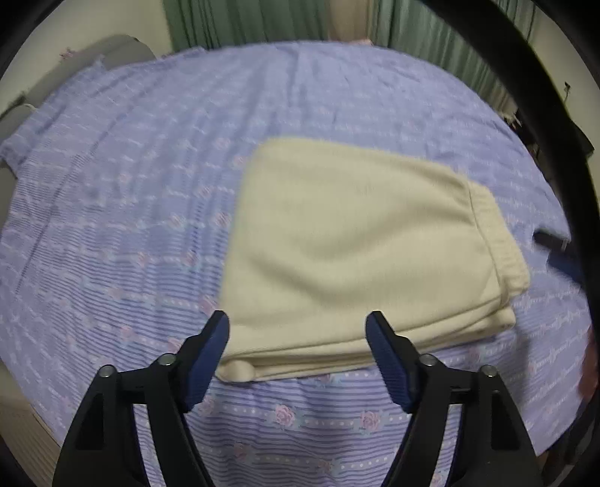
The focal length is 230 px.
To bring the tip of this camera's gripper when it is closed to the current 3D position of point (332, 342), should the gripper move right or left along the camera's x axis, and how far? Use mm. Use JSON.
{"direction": "right", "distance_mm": 28}

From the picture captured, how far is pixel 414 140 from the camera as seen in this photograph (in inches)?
13.37

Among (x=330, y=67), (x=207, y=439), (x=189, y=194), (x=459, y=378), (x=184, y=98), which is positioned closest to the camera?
(x=459, y=378)

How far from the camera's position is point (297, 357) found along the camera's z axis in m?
0.17

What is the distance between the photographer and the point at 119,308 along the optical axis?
0.699 ft

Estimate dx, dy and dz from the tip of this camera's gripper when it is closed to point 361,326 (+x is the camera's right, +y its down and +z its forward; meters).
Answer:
(0.051, 0.023, 0.045)

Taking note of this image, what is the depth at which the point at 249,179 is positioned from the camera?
22.9cm

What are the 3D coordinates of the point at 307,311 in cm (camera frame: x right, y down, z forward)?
(0.8, 4.5, 18.1)

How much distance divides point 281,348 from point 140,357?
0.17m

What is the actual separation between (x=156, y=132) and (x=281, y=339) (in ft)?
1.55

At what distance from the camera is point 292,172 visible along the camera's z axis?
22.6 centimetres

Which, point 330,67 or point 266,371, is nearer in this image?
point 266,371

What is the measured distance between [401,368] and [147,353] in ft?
0.79

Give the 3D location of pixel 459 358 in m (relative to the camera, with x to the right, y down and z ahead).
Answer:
(0.171, 0.110, 0.183)

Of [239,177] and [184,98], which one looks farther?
[184,98]

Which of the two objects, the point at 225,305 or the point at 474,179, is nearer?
the point at 225,305

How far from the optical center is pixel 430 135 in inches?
14.02

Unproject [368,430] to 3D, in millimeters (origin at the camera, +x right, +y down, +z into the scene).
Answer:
(65, 162, 160)

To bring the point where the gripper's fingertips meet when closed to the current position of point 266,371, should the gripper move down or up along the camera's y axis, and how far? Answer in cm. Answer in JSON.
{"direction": "down", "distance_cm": 6.8}

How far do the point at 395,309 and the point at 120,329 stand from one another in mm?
295

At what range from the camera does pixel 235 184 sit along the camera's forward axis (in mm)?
285

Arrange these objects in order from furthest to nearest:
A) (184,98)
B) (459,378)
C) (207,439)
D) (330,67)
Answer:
(330,67) > (184,98) > (207,439) > (459,378)

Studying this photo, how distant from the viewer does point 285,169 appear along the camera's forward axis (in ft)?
0.75

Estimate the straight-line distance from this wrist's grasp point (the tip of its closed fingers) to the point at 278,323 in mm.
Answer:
53

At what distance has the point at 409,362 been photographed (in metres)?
0.07

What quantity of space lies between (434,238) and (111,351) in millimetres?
383

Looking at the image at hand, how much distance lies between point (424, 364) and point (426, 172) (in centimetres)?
22.7
